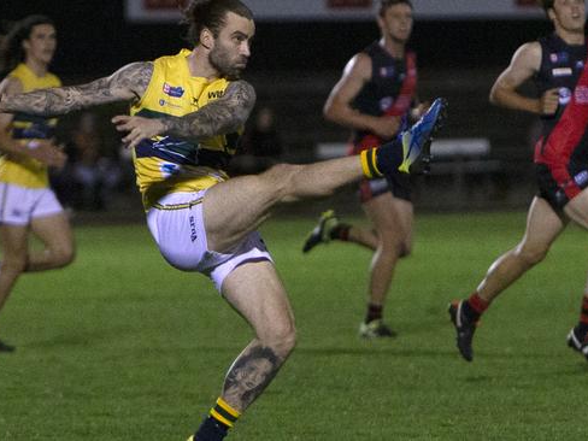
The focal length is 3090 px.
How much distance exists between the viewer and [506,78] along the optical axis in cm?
1973

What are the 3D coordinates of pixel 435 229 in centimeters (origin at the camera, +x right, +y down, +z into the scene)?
(197, 13, 4284)

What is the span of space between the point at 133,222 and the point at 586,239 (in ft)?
35.0

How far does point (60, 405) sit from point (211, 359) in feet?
11.5

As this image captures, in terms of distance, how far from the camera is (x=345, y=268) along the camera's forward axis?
33436mm

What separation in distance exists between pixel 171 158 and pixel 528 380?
188 inches

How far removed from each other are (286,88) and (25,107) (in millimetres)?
43710

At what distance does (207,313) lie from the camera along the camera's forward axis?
84.9 ft

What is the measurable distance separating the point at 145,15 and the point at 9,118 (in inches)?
1351

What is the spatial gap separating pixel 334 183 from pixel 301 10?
42976 millimetres

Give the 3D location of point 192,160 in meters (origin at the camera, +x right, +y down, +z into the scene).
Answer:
(-0.47, -0.28, 14.38)

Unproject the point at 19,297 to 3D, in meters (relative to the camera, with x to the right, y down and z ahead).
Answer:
(-2.60, 0.73, 29.27)

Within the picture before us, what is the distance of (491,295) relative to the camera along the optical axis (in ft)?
65.5

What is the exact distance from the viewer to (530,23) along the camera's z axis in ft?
195

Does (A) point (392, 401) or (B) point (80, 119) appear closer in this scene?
(A) point (392, 401)

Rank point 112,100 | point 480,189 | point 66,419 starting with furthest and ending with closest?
1. point 480,189
2. point 66,419
3. point 112,100

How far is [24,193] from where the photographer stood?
2175cm

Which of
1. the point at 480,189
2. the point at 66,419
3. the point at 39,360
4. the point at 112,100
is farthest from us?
the point at 480,189

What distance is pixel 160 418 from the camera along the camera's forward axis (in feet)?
53.9

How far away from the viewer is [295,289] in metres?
29.2

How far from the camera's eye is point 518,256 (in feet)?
64.3

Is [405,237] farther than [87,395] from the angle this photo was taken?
Yes

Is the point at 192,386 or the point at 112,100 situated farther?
the point at 192,386
